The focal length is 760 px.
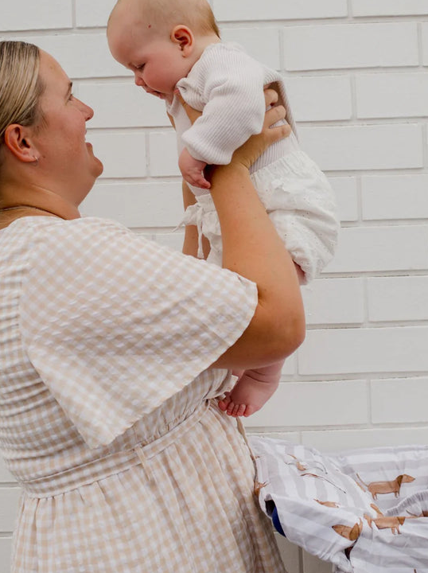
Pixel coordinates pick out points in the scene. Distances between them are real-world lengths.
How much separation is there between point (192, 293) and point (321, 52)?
99cm

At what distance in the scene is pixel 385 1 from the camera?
188 cm

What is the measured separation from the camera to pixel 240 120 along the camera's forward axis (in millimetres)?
1262

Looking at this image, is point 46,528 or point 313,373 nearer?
point 46,528

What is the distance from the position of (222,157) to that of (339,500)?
66 centimetres

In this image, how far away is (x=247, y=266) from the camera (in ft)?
3.99

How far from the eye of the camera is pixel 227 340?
3.89 feet

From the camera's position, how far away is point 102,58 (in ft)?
6.29

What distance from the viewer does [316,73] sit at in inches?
74.9

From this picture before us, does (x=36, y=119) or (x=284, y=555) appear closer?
(x=36, y=119)

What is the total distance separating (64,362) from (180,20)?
2.20 feet

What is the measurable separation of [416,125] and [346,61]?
0.24m

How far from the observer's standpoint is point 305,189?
1.39 metres

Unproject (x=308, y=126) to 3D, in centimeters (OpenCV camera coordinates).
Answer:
(24, -41, 191)

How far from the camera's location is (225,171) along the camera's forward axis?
4.28 feet

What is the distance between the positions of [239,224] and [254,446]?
2.04ft

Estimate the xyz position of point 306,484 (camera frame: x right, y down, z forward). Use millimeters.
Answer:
(169, 358, 1407)

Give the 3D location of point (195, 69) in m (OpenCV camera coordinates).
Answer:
(-0.03, -0.39, 1.37)

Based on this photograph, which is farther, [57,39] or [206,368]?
[57,39]

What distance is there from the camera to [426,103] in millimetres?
1894

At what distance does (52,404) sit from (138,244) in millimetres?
287
